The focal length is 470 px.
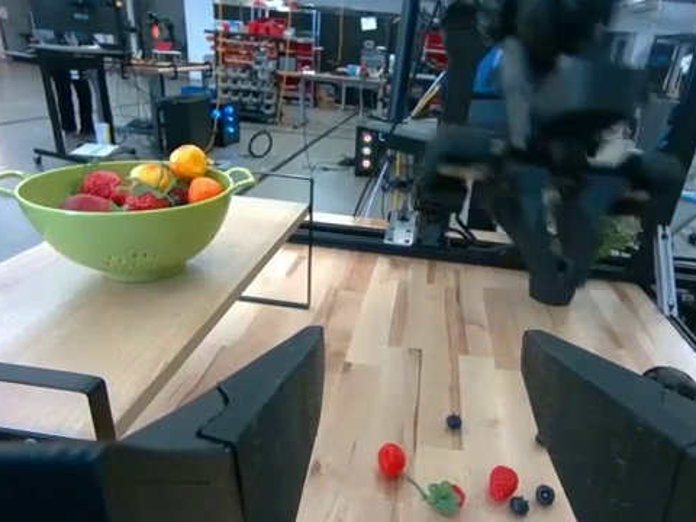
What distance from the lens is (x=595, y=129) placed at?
0.926 ft

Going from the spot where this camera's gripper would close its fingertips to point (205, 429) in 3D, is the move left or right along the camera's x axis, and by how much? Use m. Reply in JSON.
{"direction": "left", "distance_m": 0.037}

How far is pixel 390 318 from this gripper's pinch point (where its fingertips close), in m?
0.523

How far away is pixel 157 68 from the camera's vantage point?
3.645m

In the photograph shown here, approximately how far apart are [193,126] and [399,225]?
3276 millimetres

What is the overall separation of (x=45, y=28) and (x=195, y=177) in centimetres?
369.0

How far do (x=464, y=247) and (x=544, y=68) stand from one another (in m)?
0.545

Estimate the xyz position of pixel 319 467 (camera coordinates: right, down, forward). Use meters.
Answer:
(-0.024, 0.182, 0.414)

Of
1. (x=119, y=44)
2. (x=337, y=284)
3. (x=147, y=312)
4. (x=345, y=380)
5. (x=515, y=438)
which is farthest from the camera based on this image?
(x=119, y=44)

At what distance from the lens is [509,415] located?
1.561 feet

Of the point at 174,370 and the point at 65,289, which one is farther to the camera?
the point at 65,289

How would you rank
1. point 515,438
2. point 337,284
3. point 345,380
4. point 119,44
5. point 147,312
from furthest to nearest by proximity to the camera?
1. point 119,44
2. point 337,284
3. point 345,380
4. point 515,438
5. point 147,312

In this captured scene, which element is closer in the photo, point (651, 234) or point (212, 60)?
point (651, 234)

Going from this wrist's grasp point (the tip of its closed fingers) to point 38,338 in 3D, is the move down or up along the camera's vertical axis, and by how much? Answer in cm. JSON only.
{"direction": "down", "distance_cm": 2.9}

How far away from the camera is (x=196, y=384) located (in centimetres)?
50.5

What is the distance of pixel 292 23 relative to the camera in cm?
416.4

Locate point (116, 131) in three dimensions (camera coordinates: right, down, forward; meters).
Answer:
(-1.784, -1.006, 3.767)

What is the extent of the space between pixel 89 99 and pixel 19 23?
2.216 m

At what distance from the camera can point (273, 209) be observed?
0.521 metres

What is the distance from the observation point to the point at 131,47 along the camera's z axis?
349.7 cm

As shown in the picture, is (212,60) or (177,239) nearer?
(177,239)

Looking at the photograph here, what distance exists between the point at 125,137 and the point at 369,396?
3872 mm

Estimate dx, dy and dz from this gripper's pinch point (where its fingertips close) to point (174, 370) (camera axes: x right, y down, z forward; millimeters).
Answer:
(-124, 47, 186)

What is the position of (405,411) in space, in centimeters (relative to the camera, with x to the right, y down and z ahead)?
(6.0, 15.4, 47.8)

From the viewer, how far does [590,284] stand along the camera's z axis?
0.725m

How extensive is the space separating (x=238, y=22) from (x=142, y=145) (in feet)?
4.612

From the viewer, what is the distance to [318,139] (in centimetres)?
403.6
